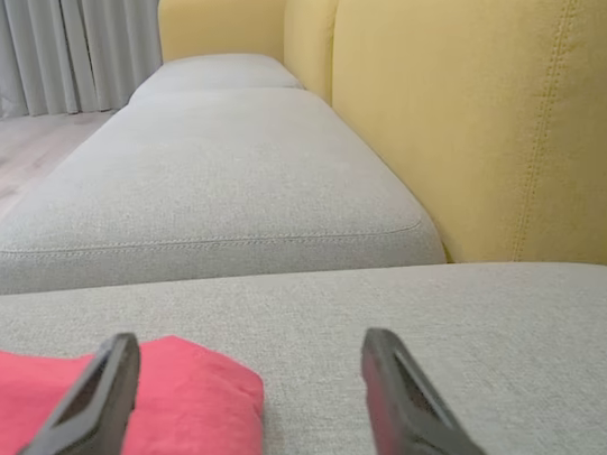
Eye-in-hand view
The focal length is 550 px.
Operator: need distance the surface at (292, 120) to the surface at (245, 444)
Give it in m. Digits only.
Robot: 0.919
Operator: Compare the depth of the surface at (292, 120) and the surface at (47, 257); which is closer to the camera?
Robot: surface at (47, 257)
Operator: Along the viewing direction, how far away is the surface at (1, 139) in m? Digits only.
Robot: 2.775
